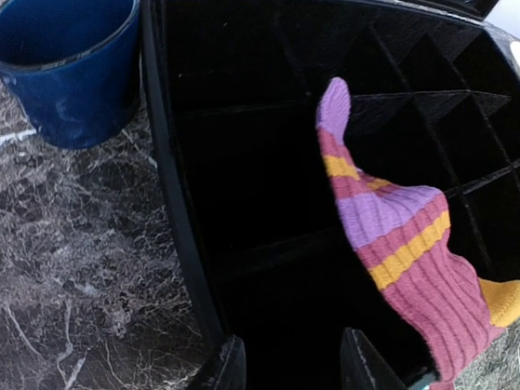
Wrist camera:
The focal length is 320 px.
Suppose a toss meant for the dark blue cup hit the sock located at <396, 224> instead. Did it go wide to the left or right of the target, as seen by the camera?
right
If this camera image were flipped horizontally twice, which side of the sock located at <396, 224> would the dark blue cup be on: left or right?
left
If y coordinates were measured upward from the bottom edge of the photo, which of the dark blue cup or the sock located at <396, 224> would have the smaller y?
the sock
